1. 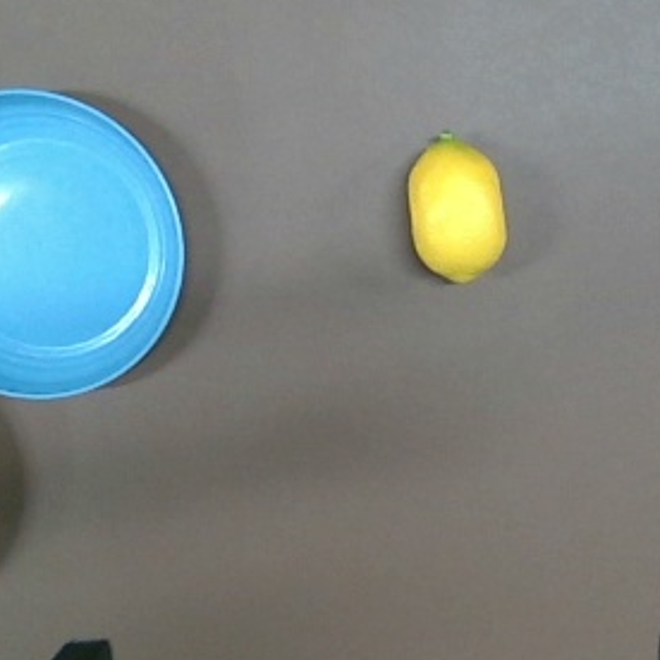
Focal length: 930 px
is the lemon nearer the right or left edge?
right
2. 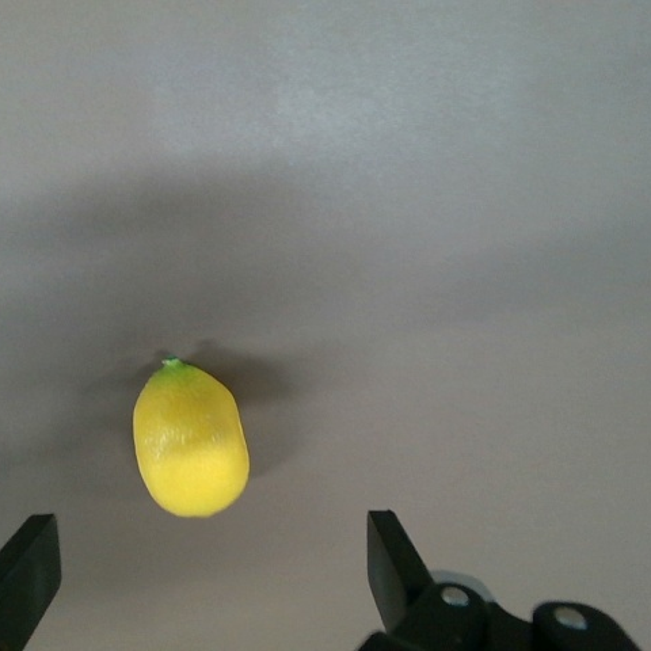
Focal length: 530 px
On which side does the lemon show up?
left
